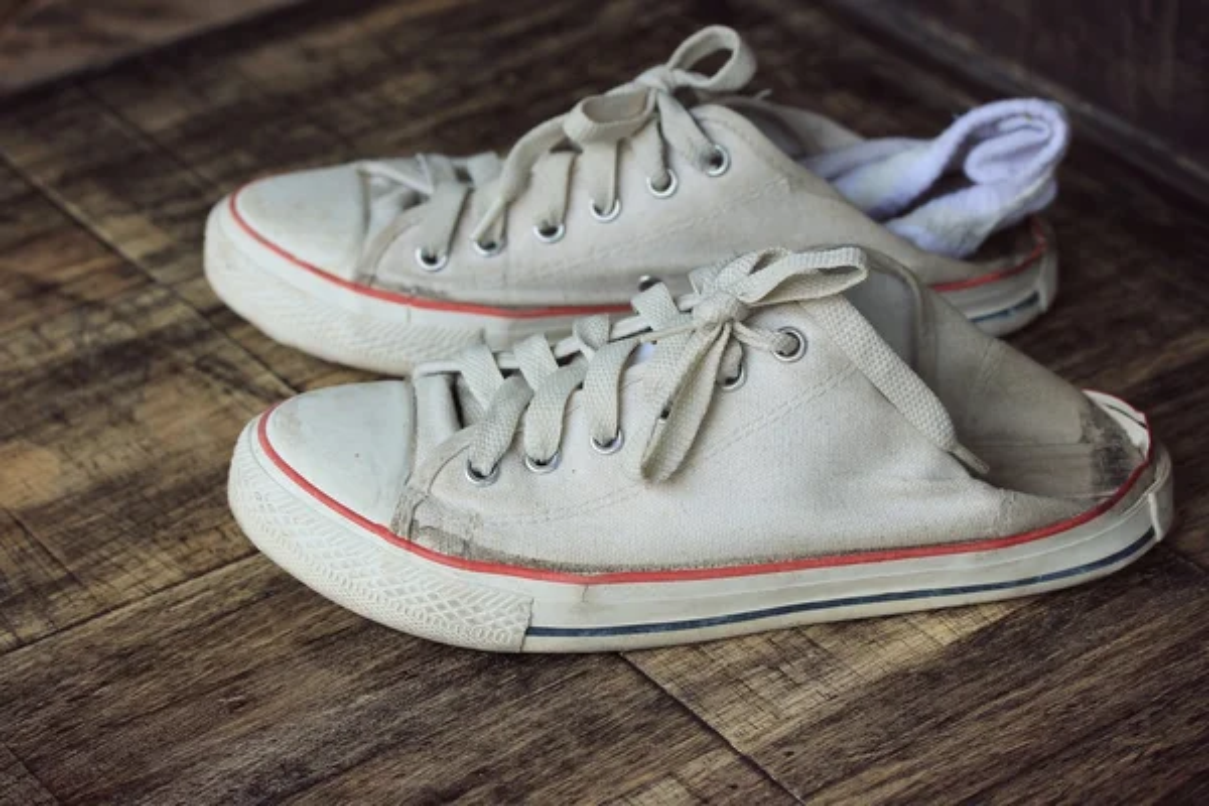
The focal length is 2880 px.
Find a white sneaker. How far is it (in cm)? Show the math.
Location: (706, 474)
Endpoints: (230, 498), (1149, 442)
Size in the image = sqrt((1149 - 230)^2 + (498 - 442)^2) = 921 px
True size: about 25.9 cm
Distance = focal length * true size / size in the image = 2880 * 25.9 / 921 = 81.0 cm
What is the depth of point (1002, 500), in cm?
81.4
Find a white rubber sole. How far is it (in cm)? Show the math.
Location: (657, 595)
Endpoints: (279, 563), (1165, 530)
Size in the image = sqrt((1165 - 279)^2 + (563 - 530)^2) = 887 px
True size: about 25.1 cm
Distance = focal length * true size / size in the image = 2880 * 25.1 / 887 = 81.5 cm
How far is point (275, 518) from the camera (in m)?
0.821
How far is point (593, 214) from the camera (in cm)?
92.1
